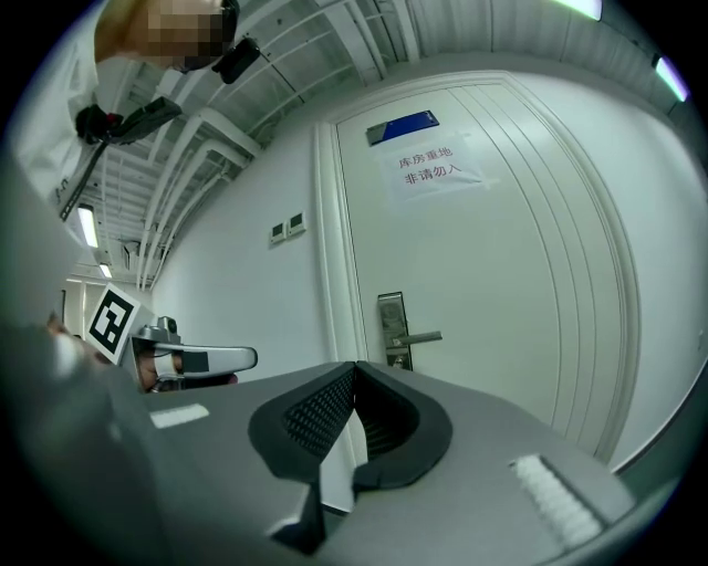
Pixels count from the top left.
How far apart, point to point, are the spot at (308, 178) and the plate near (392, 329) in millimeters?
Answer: 700
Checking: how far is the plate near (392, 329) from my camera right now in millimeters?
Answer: 452
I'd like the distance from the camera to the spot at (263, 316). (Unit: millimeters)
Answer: 680
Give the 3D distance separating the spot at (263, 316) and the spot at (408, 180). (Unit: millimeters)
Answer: 782
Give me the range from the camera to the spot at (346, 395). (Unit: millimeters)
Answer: 92
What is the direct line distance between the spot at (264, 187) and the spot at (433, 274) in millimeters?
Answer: 952
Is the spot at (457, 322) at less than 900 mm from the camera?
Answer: Yep
